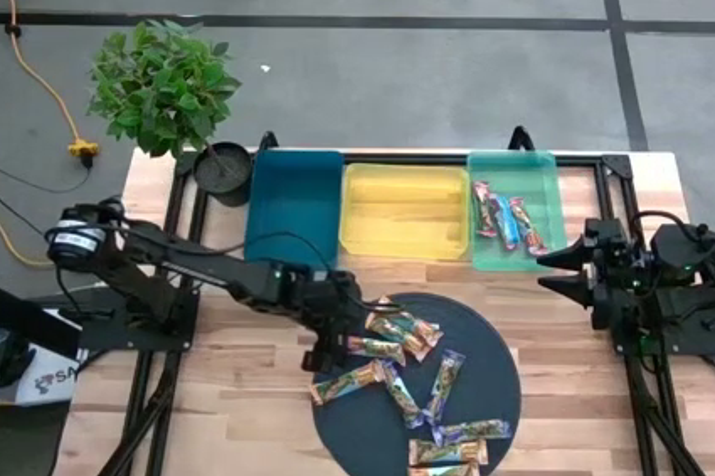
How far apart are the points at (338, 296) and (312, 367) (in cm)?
17.1
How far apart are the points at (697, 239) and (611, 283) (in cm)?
13.3
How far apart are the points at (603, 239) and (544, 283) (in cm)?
11.1
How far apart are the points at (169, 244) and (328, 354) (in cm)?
32.3
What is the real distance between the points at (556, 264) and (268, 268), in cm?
43.9
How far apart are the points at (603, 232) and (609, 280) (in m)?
0.075
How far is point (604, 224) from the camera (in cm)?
75.2
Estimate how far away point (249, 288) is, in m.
0.751
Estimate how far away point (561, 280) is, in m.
0.783
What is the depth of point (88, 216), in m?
0.684
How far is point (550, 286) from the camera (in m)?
0.798
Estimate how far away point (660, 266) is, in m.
0.714
